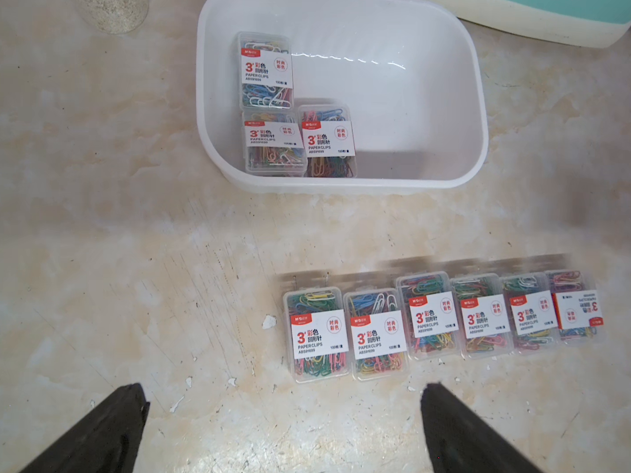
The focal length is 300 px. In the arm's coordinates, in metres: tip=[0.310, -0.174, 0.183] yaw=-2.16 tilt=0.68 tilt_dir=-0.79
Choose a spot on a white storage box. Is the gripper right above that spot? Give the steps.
White storage box: at (384, 55)
Spot straight below the gripper: (244, 338)
Offset right in the image ≈ 0.141 m
Offset up in the image ≈ 0.265 m
Image right, in the arm's axes = (cos(yaw), sin(yaw)) = (cos(-2.16), sin(-2.16)) = (-0.556, -0.831)
Image up, in the arm's axes = (-sin(yaw), cos(yaw)) = (0.831, -0.556)
Move = offset right * image right + offset up * image up = 0.141 * (-0.556, -0.831) + 0.265 * (0.831, -0.556) = (0.142, -0.265) m
New position = tip + move = (0.310, -0.174) + (0.142, -0.265) = (0.452, -0.439) m
Distance to move = sqrt(0.142^2 + (-0.265)^2) = 0.301 m
Lined up (within 0.02 m)? 0.301 >= 0.02, so no
